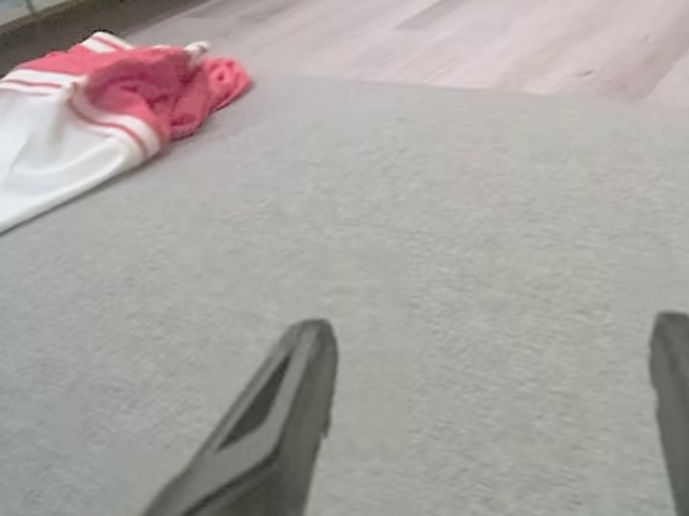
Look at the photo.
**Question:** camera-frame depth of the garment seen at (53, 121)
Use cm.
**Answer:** 47.8 cm

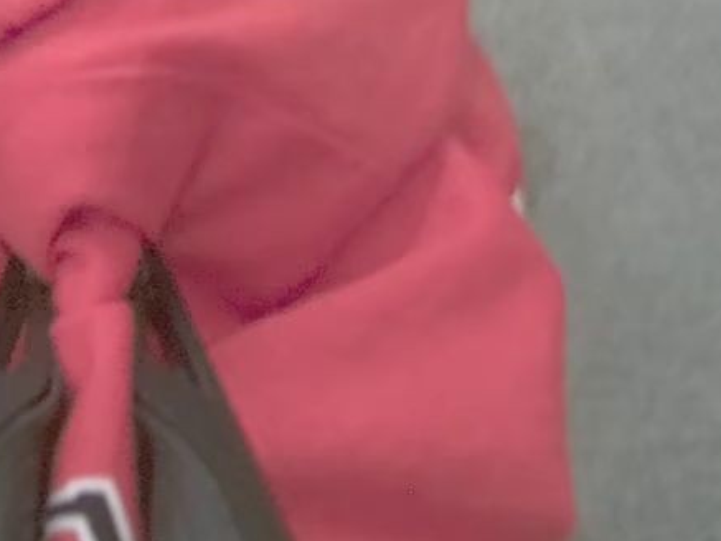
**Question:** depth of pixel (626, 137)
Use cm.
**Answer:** 19.7 cm

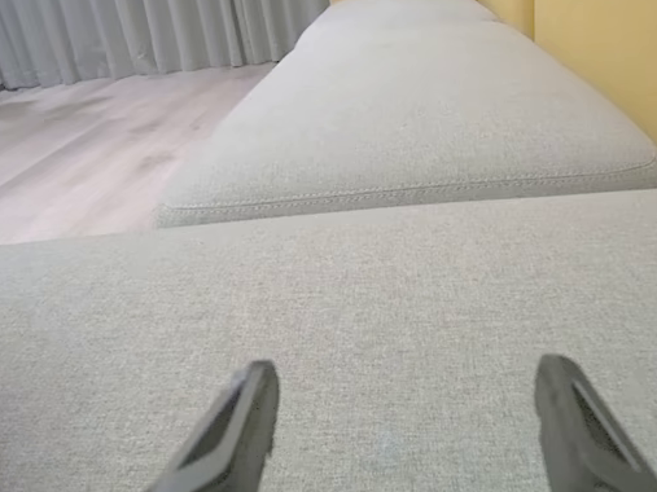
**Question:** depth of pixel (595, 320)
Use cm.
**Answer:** 28.3 cm

